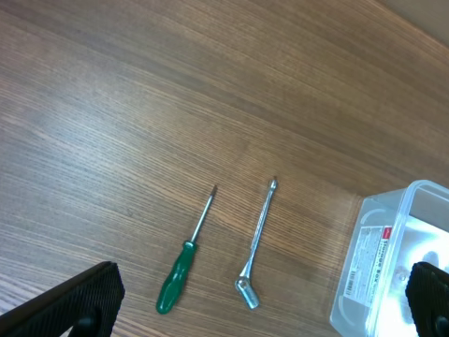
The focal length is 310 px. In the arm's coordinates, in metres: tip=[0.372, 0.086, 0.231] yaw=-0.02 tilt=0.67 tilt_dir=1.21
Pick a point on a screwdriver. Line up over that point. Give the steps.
Screwdriver: pixel (171, 289)
Where the gripper would land: (207, 236)
Offset right in the picture ≈ -0.035 m
Offset up in the picture ≈ -0.052 m
Picture right, in the arm's axes = (cos(yaw), sin(yaw)) = (cos(-0.02), sin(-0.02)) = (1.000, -0.020)
Picture up, in the arm's axes = (-sin(yaw), cos(yaw)) = (0.020, 1.000)
Move = offset right × picture right + offset up × picture up = -0.035 × (1.000, -0.020) + (-0.052) × (0.020, 1.000) = (-0.036, -0.051) m
Target = tip + move = (0.372, 0.086) + (-0.036, -0.051) = (0.336, 0.035) m
Distance to move = √((-0.036)² + (-0.051)²) = 0.062 m
Lined up already (within 0.02 m)? 0.062 ≥ 0.02, so no
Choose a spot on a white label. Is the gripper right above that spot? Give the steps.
White label: pixel (369, 251)
Where the gripper would land: (207, 236)
Offset right in the picture ≈ 0.162 m
Offset up in the picture ≈ -0.014 m
Picture right, in the arm's axes = (cos(yaw), sin(yaw)) = (cos(-0.02), sin(-0.02)) = (1.000, -0.020)
Picture up, in the arm's axes = (-sin(yaw), cos(yaw)) = (0.020, 1.000)
Move = offset right × picture right + offset up × picture up = 0.162 × (1.000, -0.020) + (-0.014) × (0.020, 1.000) = (0.162, -0.017) m
Target = tip + move = (0.372, 0.086) + (0.162, -0.017) = (0.534, 0.069) m
Distance to move = √(0.162² + (-0.017)²) = 0.163 m
Lined up (within 0.02 m)? 0.163 ≥ 0.02, so no
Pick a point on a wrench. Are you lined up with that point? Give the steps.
Wrench: pixel (242, 282)
Where the gripper would land: (207, 236)
Offset right in the picture ≈ 0.038 m
Offset up in the picture ≈ -0.048 m
Picture right, in the arm's axes = (cos(yaw), sin(yaw)) = (cos(-0.02), sin(-0.02)) = (1.000, -0.020)
Picture up, in the arm's axes = (-sin(yaw), cos(yaw)) = (0.020, 1.000)
Move = offset right × picture right + offset up × picture up = 0.038 × (1.000, -0.020) + (-0.048) × (0.020, 1.000) = (0.037, -0.049) m
Target = tip + move = (0.372, 0.086) + (0.037, -0.049) = (0.409, 0.037) m
Distance to move = √(0.037² + (-0.049)²) = 0.061 m
Lined up (within 0.02 m)? 0.061 ≥ 0.02, so no
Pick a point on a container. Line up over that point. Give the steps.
Container: pixel (421, 224)
Where the gripper would land: (207, 236)
Offset right in the picture ≈ 0.280 m
Offset up in the picture ≈ 0.014 m
Picture right, in the arm's axes = (cos(yaw), sin(yaw)) = (cos(-0.02), sin(-0.02)) = (1.000, -0.020)
Picture up, in the arm's axes = (-sin(yaw), cos(yaw)) = (0.020, 1.000)
Move = offset right × picture right + offset up × picture up = 0.280 × (1.000, -0.020) + 0.014 × (0.020, 1.000) = (0.280, 0.008) m
Target = tip + move = (0.372, 0.086) + (0.280, 0.008) = (0.652, 0.094) m
Distance to move = √(0.280² + 0.008²) = 0.280 m
Lined up already (within 0.02 m)? 0.280 ≥ 0.02, so no
